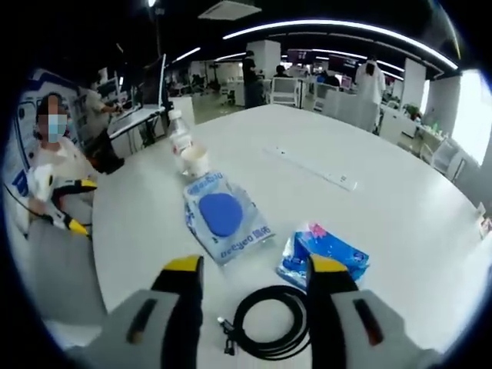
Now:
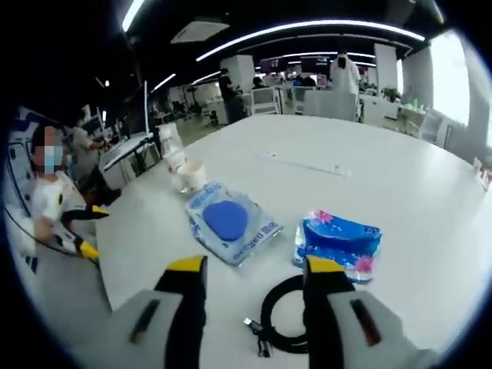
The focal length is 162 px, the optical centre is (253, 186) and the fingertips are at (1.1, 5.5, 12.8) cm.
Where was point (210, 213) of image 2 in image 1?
[206, 203]
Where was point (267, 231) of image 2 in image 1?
[258, 235]
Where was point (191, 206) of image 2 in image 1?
[189, 191]
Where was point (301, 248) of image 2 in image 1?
[287, 260]
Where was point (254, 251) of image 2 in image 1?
[241, 254]
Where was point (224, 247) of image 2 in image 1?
[214, 241]
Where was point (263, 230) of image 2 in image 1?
[254, 233]
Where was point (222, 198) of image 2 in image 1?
[221, 190]
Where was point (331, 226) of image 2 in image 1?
[322, 243]
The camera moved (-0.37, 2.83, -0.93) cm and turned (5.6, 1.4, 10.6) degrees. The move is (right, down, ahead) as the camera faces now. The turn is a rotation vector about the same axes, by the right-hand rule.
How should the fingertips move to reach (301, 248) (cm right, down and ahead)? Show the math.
In image 1: (287, 260)
Lens distortion: small
Corrected for the turn = (287, 260) rotated by (-5.6, -1.4, -10.6) degrees = (300, 272)
Shift in y = 272 - 248 = 24 px
Pixels from centre = 272 - 186 = 86 px
Depth = (focal length × move down - pixels from centre × move ahead) / shift = (162 × 2.83 - 86 × (-0.93)) / 24 = (458.46 - (-79.98)) / 24 = 538.44 / 24 = 22.4 cm
Right of the camera ≈ 7.4 cm
Down from the camera ≈ 9.4 cm
From the fingertips = (right, down, depth) - fingertips = (7.4, 9.4, 22.4) - (1.1, 5.5, 12.8) = (6.3, 3.9, 9.6) cm
Would the fingertips close on that exact spot? no
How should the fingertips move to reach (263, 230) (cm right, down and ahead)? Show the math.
In image 1: (254, 233)
Lens distortion: small
Corrected for the turn = (254, 233) rotated by (-5.6, -1.4, -10.6) degrees = (260, 250)
Shift in y = 250 - 230 = 20 px
Pixels from centre = 250 - 186 = 64 px
Depth = (focal length × move down - pixels from centre × move ahead) / shift = (162 × 2.83 - 64 × (-0.93)) / 20 = (458.46 - (-59.52)) / 20 = 517.98 / 20 = 25.9 cm
Right of the camera ≈ 1.7 cm
Down from the camera ≈ 7.2 cm
From the fingertips = (right, down, depth) - fingertips = (1.7, 7.2, 25.9) - (1.1, 5.5, 12.8) = (0.6, 1.7, 13.1) cm
Would the fingertips close on that exact spot? no
